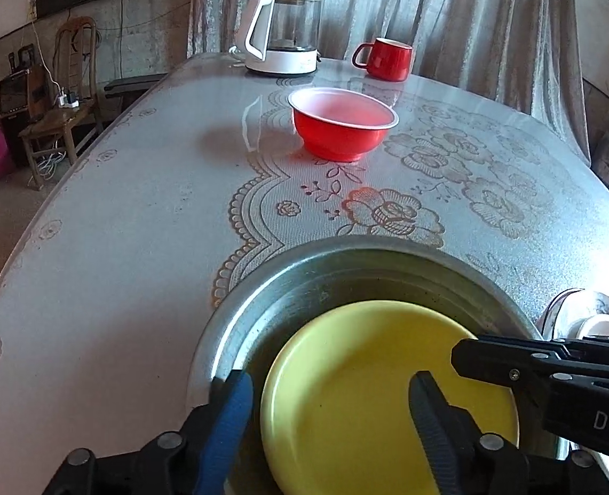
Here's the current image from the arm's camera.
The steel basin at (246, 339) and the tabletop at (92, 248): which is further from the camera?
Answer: The tabletop.
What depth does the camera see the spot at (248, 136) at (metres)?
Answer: Around 0.356 m.
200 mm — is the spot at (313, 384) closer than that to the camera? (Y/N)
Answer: Y.
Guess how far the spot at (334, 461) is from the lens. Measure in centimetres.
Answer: Around 12.9 cm.
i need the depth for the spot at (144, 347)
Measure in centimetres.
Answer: Around 17.0 cm.
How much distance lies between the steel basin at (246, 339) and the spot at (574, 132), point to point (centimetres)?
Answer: Around 229.9 cm.
